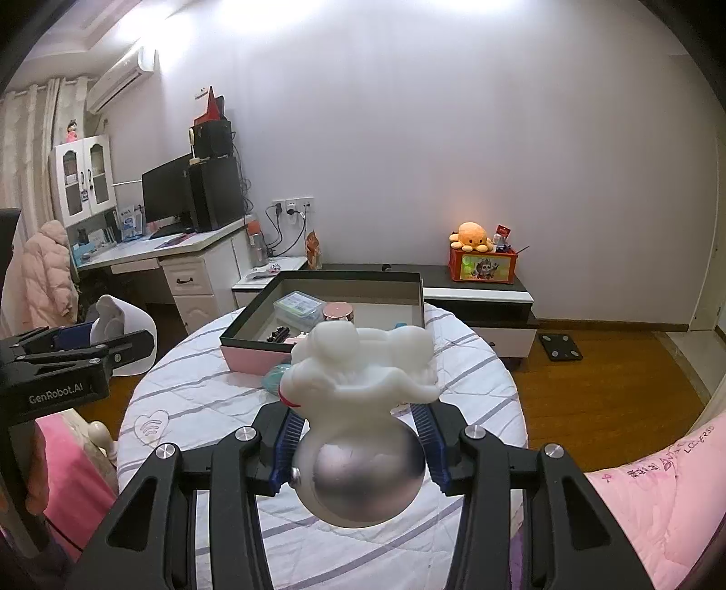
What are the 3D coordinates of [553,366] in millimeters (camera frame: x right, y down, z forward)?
(1074, 303, 1242)

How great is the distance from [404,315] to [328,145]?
3.862ft

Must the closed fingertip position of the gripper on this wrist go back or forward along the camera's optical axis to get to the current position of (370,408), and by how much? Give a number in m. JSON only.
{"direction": "back", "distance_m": 0.049}

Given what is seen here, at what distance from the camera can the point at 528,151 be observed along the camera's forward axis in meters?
1.07

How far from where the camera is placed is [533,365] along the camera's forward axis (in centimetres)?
127.2

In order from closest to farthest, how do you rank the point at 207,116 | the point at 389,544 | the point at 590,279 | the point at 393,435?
the point at 393,435
the point at 389,544
the point at 207,116
the point at 590,279

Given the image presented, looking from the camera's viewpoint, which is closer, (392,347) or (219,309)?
(392,347)

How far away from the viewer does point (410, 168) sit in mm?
1258

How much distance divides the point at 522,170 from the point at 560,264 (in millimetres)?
607

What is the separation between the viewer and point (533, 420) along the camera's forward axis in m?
0.98

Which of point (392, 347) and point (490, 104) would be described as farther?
point (490, 104)

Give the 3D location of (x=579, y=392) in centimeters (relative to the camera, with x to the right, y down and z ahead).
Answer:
(113.1, 41.7, 104.6)

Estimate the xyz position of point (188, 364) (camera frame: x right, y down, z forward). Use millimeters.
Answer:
(-275, 87, 391)

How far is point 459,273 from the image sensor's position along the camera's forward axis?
4.181ft

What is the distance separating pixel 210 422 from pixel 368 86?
1488mm

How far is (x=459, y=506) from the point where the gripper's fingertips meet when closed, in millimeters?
178

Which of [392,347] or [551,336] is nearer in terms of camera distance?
[392,347]

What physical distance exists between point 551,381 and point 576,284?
0.70 m

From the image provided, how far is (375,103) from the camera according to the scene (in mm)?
1104

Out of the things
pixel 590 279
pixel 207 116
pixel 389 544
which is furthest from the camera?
pixel 590 279

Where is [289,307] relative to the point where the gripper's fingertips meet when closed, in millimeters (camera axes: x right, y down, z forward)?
(-116, -43, 335)

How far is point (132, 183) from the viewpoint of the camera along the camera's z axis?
148.6cm

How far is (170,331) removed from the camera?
1.78m

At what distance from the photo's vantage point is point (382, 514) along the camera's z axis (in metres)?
0.07

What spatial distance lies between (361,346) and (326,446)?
33 mm

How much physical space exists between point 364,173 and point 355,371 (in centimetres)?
142.2

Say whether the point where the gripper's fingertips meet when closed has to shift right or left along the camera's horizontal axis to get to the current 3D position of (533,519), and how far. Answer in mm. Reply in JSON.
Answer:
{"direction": "right", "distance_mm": 46}
